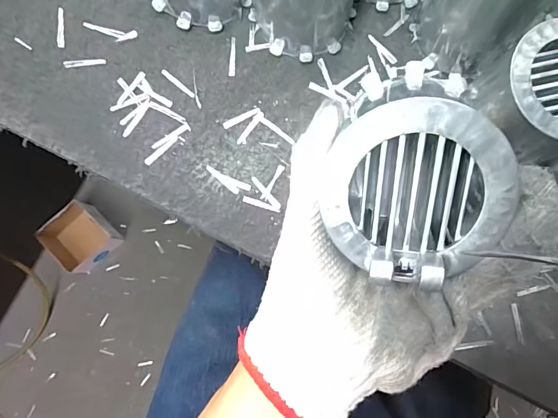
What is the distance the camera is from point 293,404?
19.2 centimetres

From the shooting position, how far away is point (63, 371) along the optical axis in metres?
1.089

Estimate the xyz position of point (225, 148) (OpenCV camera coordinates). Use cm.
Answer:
(-4.8, -5.4, 38.2)

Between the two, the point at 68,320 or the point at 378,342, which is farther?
the point at 68,320

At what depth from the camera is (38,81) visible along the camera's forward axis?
38.8cm

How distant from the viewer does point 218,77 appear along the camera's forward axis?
1.287 ft

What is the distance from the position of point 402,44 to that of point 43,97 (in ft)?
1.099

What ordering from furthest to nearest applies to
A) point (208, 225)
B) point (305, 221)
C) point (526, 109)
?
point (208, 225) > point (526, 109) > point (305, 221)

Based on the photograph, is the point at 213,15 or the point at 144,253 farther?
the point at 144,253

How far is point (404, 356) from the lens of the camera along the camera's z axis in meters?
0.184

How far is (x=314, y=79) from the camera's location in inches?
15.42

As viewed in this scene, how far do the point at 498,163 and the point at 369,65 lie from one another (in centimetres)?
25.4

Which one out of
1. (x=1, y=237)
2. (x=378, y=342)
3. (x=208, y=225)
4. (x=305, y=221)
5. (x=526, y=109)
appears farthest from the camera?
(x=1, y=237)

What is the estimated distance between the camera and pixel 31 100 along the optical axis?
0.385 meters

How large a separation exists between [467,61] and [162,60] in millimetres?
283

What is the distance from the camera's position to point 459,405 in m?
0.447

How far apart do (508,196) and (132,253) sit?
109.1 centimetres

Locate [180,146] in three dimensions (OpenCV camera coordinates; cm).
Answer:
(-8.9, -5.6, 38.2)

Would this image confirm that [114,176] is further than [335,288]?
Yes

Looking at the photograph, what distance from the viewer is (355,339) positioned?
188 millimetres

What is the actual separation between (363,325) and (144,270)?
40.78 inches

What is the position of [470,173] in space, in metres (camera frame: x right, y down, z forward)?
(0.084, -0.016, 0.176)

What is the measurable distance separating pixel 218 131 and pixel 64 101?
139mm
